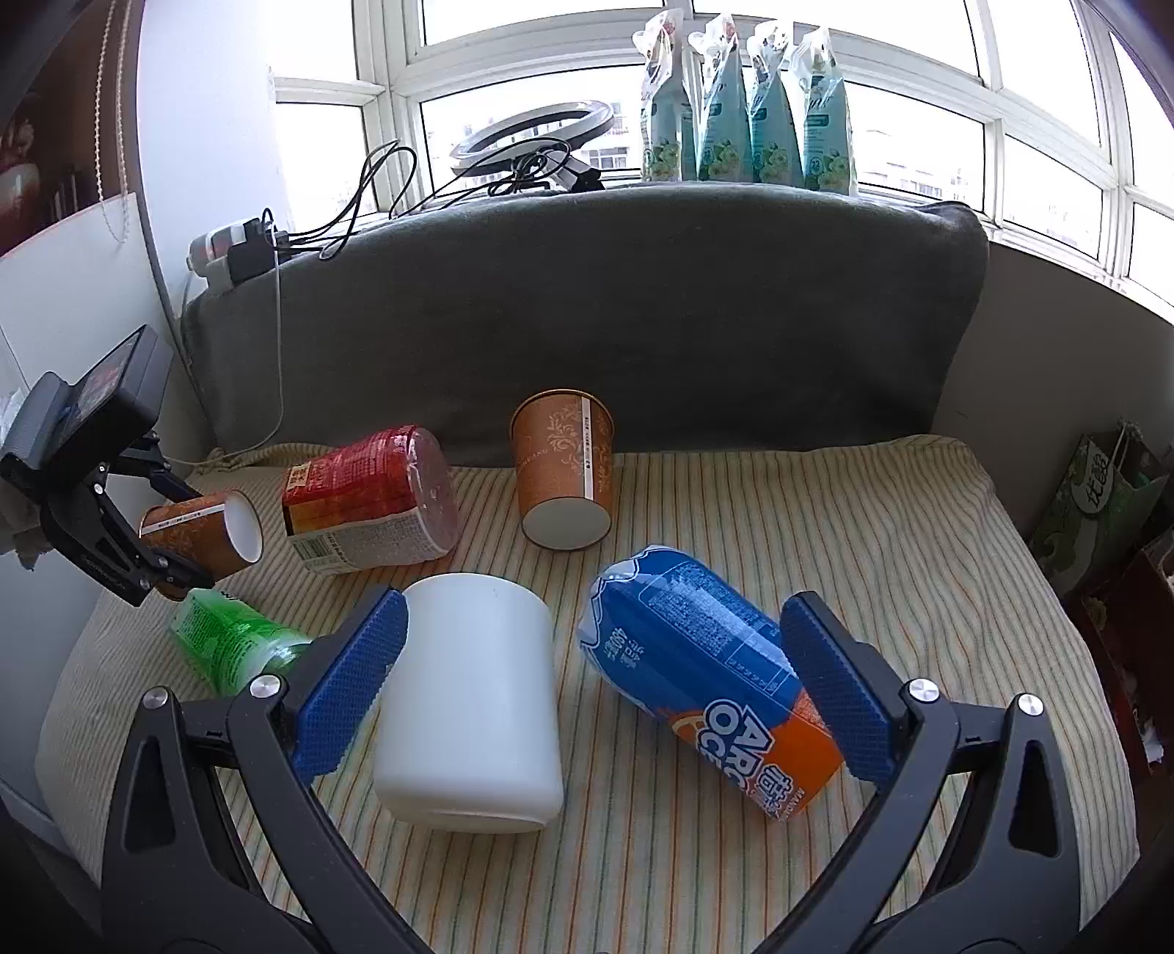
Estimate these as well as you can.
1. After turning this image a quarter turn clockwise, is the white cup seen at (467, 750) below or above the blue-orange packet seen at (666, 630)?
above
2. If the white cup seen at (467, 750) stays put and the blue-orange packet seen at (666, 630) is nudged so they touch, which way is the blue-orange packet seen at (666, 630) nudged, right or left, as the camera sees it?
left
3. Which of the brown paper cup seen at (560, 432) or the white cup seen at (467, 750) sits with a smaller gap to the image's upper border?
the brown paper cup
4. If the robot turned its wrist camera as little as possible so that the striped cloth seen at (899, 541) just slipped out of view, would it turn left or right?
left
